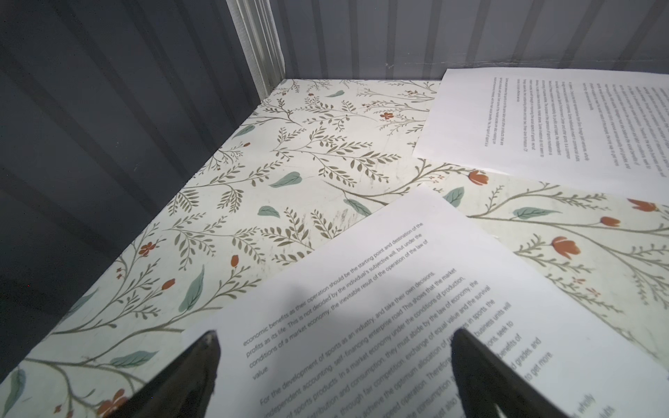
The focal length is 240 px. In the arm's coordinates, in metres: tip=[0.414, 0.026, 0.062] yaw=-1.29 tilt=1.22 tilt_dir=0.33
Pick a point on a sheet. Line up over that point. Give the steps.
Sheet: at (335, 341)
Going straight down, the gripper lands at: (344, 371)
Error right in the picture ≈ -0.004 m
Error up in the picture ≈ 0.014 m
Picture right, in the arm's axes = (cos(yaw), sin(yaw)) = (cos(-1.29), sin(-1.29)) = (0.277, -0.961)
Picture up, in the arm's axes = (-sin(yaw), cos(yaw)) = (0.961, 0.277)
Move = error right × picture right + error up × picture up = -0.004 × (0.277, -0.961) + 0.014 × (0.961, 0.277) = (0.012, 0.008) m
New position = tip + move = (0.414, 0.026) + (0.012, 0.008) = (0.426, 0.034) m
Distance to move = √(0.012² + 0.008²) = 0.014 m
Lined up already (within 0.02 m)? 0.014 < 0.02, so yes
